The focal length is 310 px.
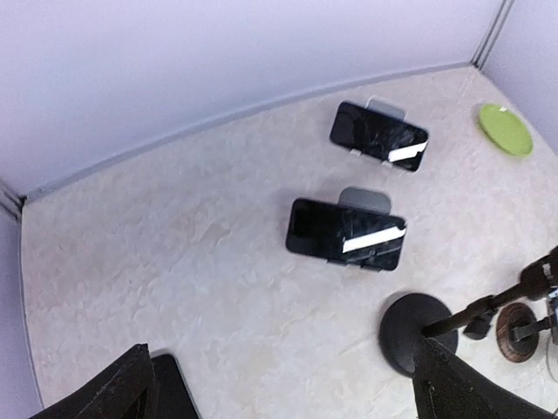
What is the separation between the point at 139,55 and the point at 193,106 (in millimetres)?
144

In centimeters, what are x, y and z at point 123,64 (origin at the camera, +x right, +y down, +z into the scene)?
(-22.3, -20.8, 36.7)

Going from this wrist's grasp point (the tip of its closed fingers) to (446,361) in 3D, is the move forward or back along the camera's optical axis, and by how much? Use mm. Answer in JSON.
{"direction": "back", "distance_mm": 22}

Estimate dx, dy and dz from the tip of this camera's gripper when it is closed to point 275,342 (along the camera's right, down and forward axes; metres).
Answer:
(-0.007, 0.107, 0.251)

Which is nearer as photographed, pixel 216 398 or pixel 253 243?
pixel 216 398

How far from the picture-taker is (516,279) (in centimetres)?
38.2

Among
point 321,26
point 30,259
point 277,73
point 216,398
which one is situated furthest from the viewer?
point 277,73

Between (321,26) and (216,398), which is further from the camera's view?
(321,26)

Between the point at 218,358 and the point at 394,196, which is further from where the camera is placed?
the point at 394,196

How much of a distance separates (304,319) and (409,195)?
0.816 feet

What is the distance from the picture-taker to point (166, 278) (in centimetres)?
38.0

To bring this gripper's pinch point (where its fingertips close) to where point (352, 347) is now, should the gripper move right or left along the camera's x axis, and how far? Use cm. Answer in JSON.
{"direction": "right", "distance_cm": 8.7}

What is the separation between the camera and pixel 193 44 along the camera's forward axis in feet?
1.301

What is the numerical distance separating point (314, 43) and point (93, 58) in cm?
36.1

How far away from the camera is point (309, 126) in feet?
1.686

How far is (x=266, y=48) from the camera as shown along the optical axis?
457 millimetres

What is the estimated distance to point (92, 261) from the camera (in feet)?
1.263

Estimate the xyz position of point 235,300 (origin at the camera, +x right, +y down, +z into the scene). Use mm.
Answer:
(-55, 112, 370)

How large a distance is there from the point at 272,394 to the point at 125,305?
0.715 ft

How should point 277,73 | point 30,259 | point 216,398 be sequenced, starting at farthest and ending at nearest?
point 277,73 → point 30,259 → point 216,398

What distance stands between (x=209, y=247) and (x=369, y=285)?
0.710ft

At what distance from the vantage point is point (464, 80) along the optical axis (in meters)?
0.624

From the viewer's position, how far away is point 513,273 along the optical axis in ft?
1.270

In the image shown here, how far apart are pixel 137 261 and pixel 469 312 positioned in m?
0.400

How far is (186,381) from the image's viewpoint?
1.040 feet

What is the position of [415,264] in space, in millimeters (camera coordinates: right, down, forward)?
(188, 76, 396)

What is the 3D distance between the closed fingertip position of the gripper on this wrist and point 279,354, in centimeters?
27.2
